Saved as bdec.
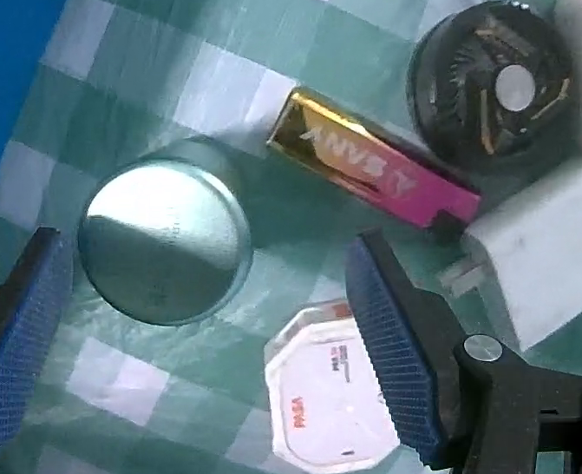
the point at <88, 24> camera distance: 16.9 centimeters
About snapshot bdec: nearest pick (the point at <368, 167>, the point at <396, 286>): the point at <396, 286>
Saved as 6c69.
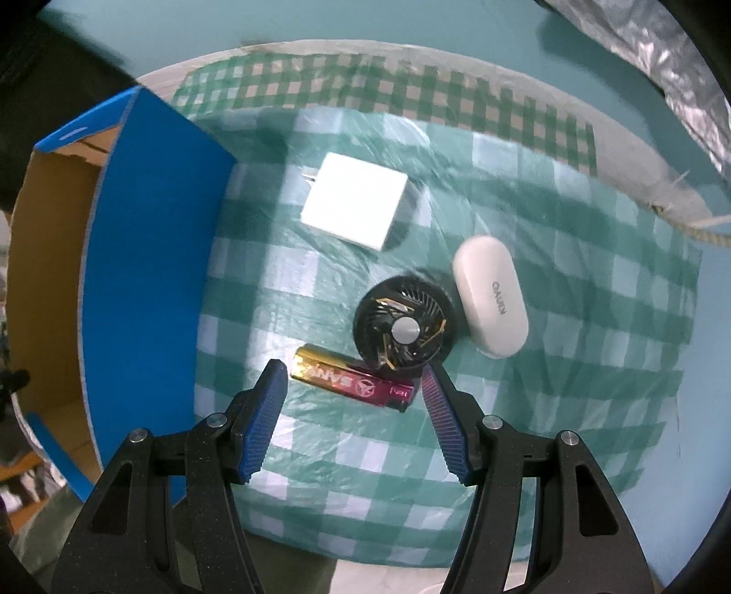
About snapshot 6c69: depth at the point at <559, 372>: 16.3 centimeters
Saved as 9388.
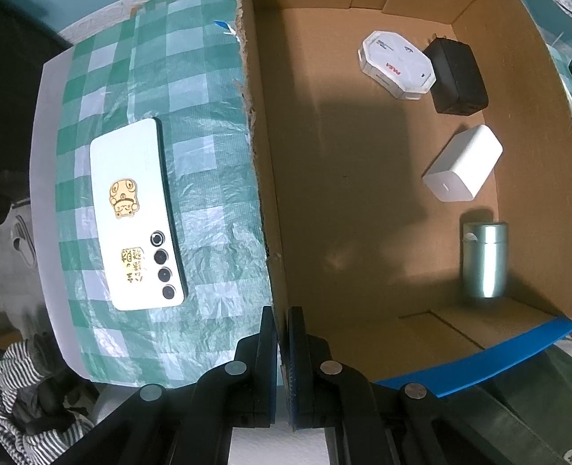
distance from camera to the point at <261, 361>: 8.3 centimeters
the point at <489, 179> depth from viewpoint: 20.8 centimeters
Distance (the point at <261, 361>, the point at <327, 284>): 13.3 centimeters
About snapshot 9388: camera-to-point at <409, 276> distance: 21.1 centimeters
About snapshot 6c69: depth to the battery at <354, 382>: 17.1 centimeters
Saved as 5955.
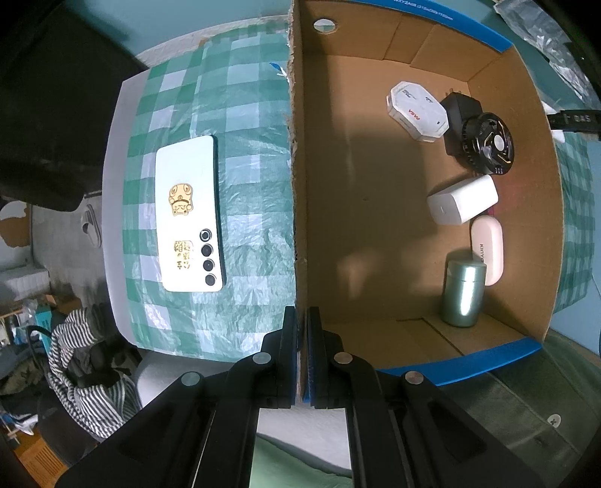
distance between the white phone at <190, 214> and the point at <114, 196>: 13.1 centimeters
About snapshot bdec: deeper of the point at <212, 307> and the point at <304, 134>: the point at <304, 134>
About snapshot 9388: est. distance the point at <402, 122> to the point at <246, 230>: 16.0 centimeters
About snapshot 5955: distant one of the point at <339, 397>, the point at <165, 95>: the point at <165, 95>
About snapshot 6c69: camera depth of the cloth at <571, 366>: 16.1 centimeters
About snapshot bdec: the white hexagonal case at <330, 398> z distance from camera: 18.7 centimeters
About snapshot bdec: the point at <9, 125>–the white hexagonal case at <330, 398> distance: 15.1 centimeters
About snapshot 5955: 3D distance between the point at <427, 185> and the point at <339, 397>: 21.3 centimeters
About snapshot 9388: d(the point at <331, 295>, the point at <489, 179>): 19.2 centimeters
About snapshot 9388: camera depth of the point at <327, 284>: 21.0 centimeters
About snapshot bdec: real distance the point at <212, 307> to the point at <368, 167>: 7.8 centimeters
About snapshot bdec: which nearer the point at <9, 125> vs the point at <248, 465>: the point at <9, 125>
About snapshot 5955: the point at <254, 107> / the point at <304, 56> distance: 8.7 centimeters
